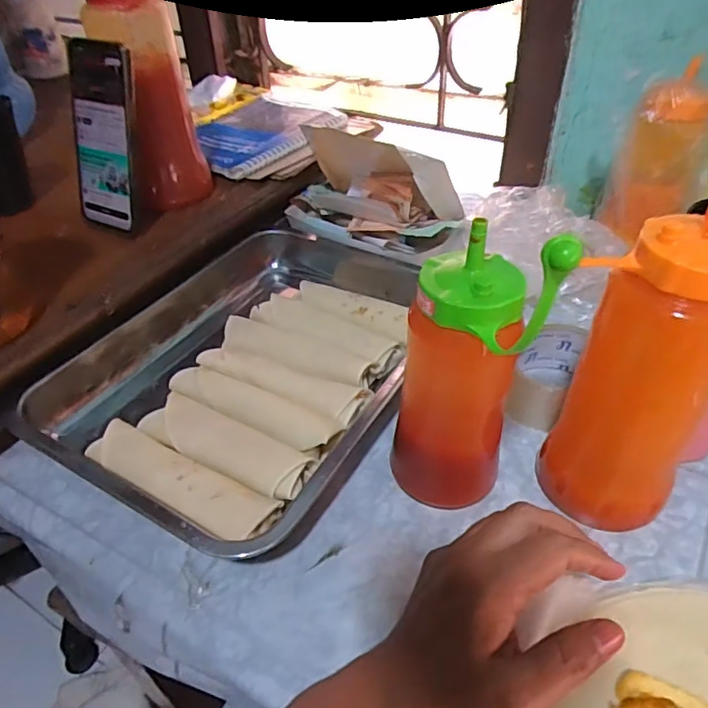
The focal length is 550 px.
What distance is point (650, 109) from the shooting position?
20.98 inches

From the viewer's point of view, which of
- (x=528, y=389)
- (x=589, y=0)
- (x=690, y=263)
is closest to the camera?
(x=690, y=263)

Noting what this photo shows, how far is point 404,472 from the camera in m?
0.399

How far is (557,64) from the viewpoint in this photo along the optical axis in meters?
0.628

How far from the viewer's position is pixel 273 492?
14.95 inches

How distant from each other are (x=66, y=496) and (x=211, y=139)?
46.0 centimetres

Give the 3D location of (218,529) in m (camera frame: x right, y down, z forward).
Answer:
(-0.087, 0.112, 0.353)

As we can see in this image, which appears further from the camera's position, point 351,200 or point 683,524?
point 351,200

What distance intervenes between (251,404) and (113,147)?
273 millimetres

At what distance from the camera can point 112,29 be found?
1.573 feet

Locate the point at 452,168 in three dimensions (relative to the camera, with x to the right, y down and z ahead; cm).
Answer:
(14.7, -27.7, 82.9)

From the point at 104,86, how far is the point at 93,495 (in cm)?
34.4

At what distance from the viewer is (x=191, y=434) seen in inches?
16.68

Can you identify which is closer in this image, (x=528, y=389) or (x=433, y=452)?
(x=433, y=452)

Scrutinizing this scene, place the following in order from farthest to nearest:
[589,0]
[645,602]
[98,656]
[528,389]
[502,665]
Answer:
[98,656] → [589,0] → [528,389] → [645,602] → [502,665]

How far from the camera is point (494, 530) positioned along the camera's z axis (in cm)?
28.2

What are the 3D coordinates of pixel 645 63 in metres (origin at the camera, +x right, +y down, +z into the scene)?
(0.301, -0.299, 0.574)

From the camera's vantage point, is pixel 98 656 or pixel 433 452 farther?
pixel 98 656

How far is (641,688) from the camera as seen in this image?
0.931ft

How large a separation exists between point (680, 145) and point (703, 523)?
1.190 ft

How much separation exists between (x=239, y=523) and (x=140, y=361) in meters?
0.234

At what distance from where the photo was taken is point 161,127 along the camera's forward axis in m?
0.534

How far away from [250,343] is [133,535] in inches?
7.06
